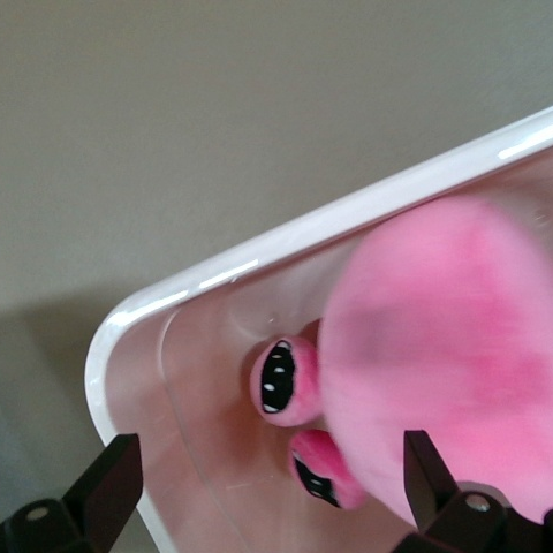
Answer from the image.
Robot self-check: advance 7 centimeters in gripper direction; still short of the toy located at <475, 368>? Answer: no
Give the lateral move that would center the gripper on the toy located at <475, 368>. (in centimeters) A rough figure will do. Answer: 9 centimeters right
